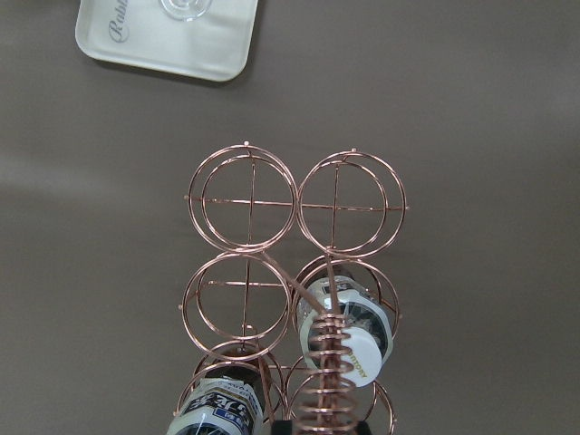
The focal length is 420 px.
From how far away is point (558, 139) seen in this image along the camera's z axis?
530 millimetres

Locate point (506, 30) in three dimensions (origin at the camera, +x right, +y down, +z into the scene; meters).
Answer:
(0.276, -0.243, 0.538)

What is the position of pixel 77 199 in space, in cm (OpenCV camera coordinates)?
(-27.6, -2.6, 54.6)

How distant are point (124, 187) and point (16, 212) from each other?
0.146m

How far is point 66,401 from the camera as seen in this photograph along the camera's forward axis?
0.536 meters

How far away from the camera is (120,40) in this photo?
21.74 inches

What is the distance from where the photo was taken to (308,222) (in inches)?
21.13

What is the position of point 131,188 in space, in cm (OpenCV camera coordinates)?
(-20.5, -4.0, 54.5)

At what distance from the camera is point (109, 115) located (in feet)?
1.802

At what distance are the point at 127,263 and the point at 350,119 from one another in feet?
1.116

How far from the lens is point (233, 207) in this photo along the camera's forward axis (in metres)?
0.540

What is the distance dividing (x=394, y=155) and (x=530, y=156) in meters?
0.170

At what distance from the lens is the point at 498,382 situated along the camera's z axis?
52.1cm

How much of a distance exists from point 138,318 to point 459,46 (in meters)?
0.538

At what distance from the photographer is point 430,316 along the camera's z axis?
527 mm

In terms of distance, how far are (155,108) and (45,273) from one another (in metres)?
0.256

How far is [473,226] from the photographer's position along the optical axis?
529mm

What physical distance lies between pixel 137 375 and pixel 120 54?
1.363ft
